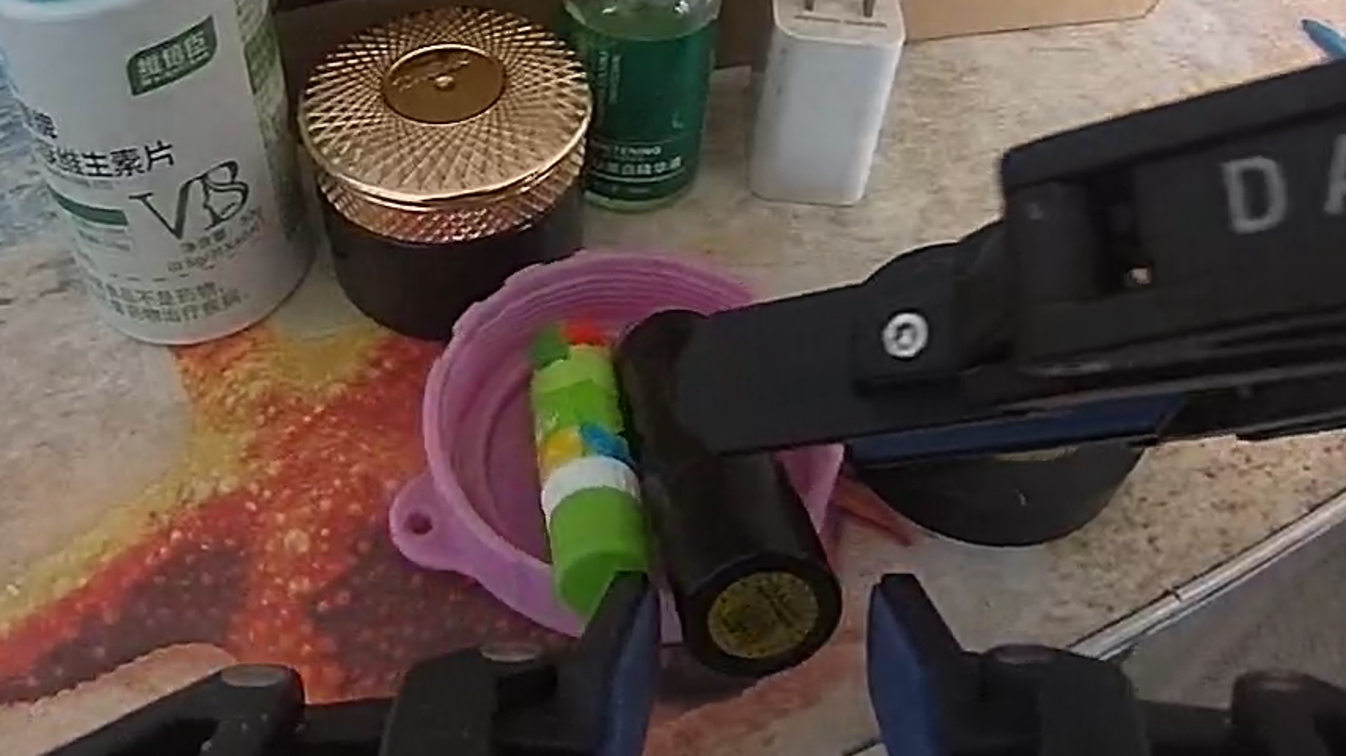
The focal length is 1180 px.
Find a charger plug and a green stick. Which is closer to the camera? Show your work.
Charger plug: pixel (827, 73), depth ≈ 24.6 cm
Green stick: pixel (581, 481), depth ≈ 17.0 cm
Depths: 17.0 < 24.6
Closer: green stick
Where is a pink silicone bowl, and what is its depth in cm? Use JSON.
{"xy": [502, 355], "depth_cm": 20.8}
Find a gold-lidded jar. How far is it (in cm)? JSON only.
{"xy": [447, 151], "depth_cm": 21.0}
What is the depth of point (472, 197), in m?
0.207
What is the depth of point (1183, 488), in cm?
23.7
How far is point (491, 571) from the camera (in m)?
0.179
